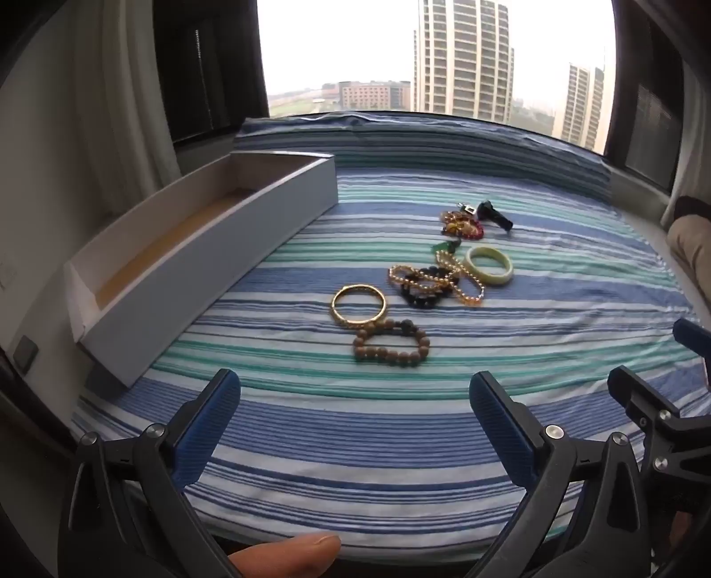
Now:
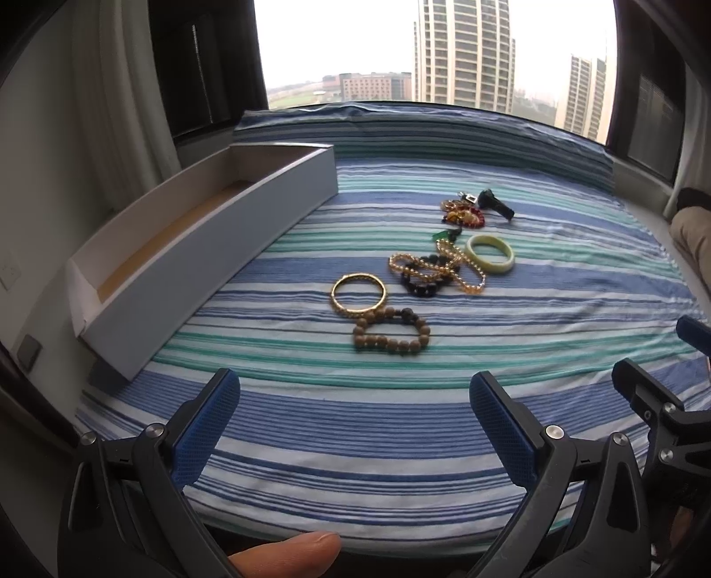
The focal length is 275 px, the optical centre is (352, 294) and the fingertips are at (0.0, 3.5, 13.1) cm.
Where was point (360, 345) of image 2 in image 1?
[360, 356]
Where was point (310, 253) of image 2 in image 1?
[310, 263]
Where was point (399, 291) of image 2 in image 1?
[399, 302]
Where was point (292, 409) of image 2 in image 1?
[293, 419]
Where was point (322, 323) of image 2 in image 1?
[323, 333]
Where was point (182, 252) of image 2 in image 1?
[182, 261]
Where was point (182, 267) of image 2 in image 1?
[182, 276]
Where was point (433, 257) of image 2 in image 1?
[433, 269]
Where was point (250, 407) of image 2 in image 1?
[250, 417]
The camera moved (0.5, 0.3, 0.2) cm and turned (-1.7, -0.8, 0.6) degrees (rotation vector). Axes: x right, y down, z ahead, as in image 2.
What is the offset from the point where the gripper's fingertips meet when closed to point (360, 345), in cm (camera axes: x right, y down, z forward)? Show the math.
Match in image 1: (360, 356)
Lens distortion: small
Without the rotation = (360, 356) rotated by (1.7, 0.8, -0.6) degrees = (364, 347)
Disparity in x = 364 - 360 = 4 px, too small to triangulate
Depth ≈ 26.3 cm
Right of the camera = (x - centre x) × depth / focal length = (360 - 352) × 26.3 / 275 = 0.8 cm
Down from the camera = (y - centre y) × depth / focal length = (345 - 294) × 26.3 / 275 = 4.9 cm
Offset = (right, down, depth) - fingertips = (0.8, 4.9, 26.3) - (0.0, 3.5, 13.1) = (0.8, 1.4, 13.2) cm
Would closing now pinch that exact spot? no
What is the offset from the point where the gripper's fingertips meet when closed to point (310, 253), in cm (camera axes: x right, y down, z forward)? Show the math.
Match in image 1: (310, 263)
Lens distortion: small
Without the rotation = (310, 263) rotated by (1.7, 0.8, -0.6) degrees = (313, 255)
Disparity in x = 313 - 310 = 3 px, too small to triangulate
Depth ≈ 37.1 cm
Right of the camera ≈ -5.8 cm
Down from the camera ≈ -5.6 cm
Offset = (right, down, depth) - fingertips = (-5.8, -5.6, 37.1) - (0.0, 3.5, 13.1) = (-5.8, -9.1, 24.0) cm
Would closing now pinch that exact spot? no
